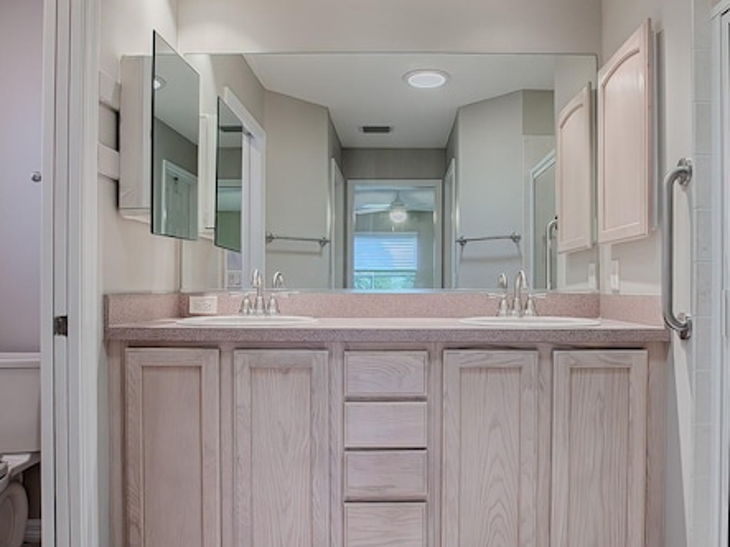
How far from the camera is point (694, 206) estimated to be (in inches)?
62.1

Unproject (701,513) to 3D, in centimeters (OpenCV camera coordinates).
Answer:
(95, 68, 154)

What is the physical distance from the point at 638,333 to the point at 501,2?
145cm

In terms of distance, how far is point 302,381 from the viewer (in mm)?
1738

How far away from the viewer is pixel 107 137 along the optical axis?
5.90 feet

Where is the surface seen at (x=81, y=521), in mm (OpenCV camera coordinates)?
(-808, 711, 1624)

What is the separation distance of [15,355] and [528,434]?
193cm

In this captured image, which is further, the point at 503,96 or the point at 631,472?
the point at 503,96

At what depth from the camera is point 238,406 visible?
174 centimetres

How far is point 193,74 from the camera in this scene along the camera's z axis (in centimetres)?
228

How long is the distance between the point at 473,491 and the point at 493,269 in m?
0.93

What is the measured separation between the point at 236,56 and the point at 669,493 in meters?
2.24

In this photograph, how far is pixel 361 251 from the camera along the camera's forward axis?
7.71ft

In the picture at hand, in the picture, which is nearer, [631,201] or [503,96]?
[631,201]

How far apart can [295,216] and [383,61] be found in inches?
28.4

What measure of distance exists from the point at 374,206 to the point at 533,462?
118cm

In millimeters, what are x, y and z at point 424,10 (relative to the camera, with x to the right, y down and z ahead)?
(242, -1054, 2341)

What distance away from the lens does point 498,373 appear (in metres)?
1.71

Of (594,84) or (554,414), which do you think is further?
(594,84)

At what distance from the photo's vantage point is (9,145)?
2367mm

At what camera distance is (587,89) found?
227 centimetres
